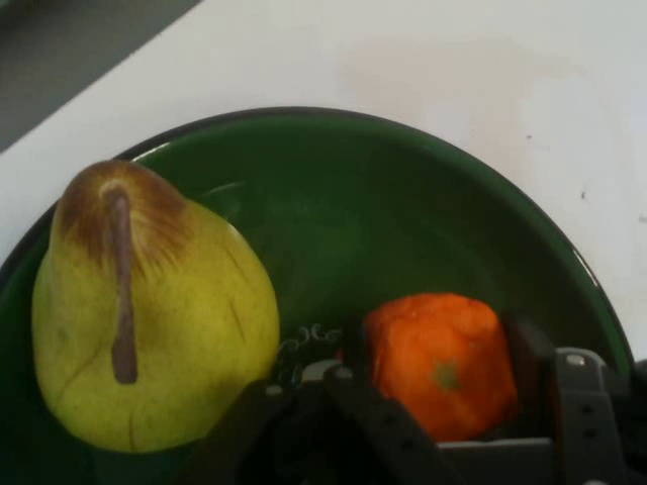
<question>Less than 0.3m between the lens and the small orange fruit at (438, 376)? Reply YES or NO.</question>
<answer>YES.</answer>
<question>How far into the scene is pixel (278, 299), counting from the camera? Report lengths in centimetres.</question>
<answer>About 23.4cm.</answer>
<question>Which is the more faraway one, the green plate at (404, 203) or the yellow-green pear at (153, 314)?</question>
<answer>The green plate is the more distant one.</answer>
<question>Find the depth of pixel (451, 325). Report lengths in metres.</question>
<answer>Pixel (451, 325) sits about 0.169m away.</answer>
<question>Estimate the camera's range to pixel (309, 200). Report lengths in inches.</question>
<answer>The camera is 9.8in from pixel (309, 200).</answer>
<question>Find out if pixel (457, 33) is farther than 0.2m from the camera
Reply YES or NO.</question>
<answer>YES.</answer>
